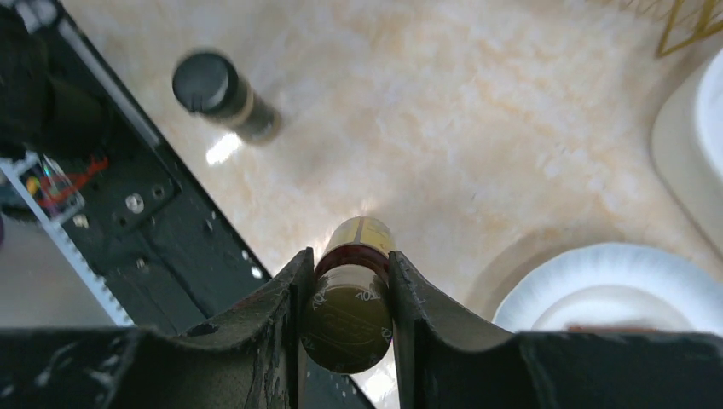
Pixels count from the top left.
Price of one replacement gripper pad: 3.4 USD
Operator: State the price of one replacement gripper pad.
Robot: One replacement gripper pad costs 3.4 USD.
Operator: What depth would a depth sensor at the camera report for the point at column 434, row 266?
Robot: Approximately 31.5 cm
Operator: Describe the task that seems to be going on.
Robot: Gripping a small cylindrical container
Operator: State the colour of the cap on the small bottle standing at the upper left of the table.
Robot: The cap is black.
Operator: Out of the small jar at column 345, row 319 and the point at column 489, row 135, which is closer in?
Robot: The small jar at column 345, row 319
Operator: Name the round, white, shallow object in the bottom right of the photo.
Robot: A plate
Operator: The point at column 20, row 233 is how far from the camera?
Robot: Approximately 32.6 cm
